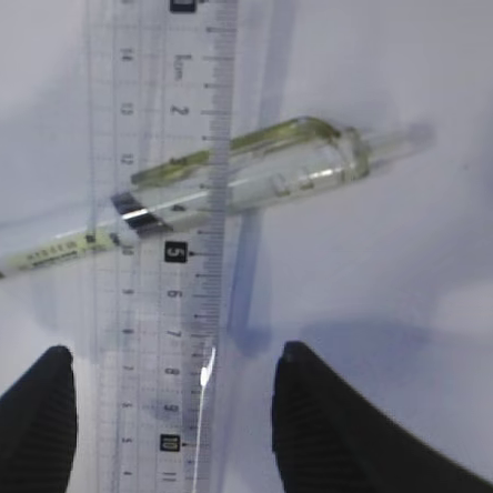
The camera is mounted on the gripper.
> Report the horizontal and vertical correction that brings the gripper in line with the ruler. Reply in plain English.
The offset is 2 mm left and 63 mm up.
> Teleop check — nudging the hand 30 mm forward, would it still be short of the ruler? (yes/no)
no
